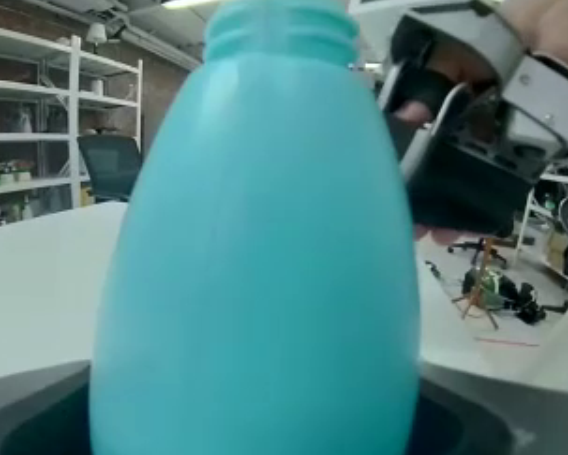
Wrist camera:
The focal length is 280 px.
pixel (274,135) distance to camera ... 0.060 m
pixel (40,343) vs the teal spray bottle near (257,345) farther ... pixel (40,343)
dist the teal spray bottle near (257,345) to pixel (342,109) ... 0.058 m
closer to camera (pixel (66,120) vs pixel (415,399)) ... pixel (415,399)
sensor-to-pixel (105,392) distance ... 0.058 m
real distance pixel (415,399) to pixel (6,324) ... 0.246 m
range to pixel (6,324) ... 0.141 m
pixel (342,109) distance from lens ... 0.068 m
